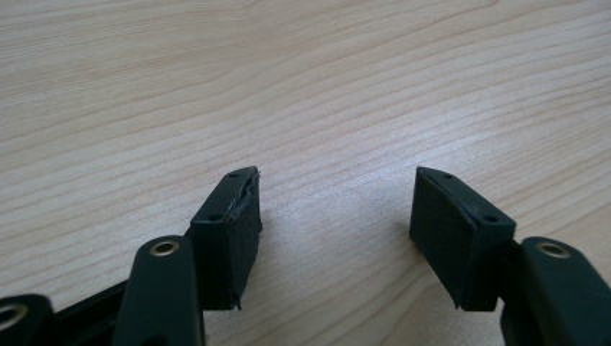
1. How far apart are the spot at pixel 16,201 and the spot at pixel 190,58 in real space, point to point (mm)?
93 mm
2. the depth at the spot at pixel 16,201 (mm)?
115 mm
3. How far away from the viewer does the spot at pixel 190,58 sit (mm)?
154 mm
4. Compare the spot at pixel 164,214 with the spot at pixel 232,188: which one is closer to the camera?
The spot at pixel 232,188
5. What's the depth of the spot at pixel 391,284 in this frame (mm)?
99 mm
6. does the spot at pixel 88,240 sit further than 50 mm away from the lens
Yes or no?
Yes
7. What distance is the spot at pixel 526,55 from the camera at (mm)?
154 mm
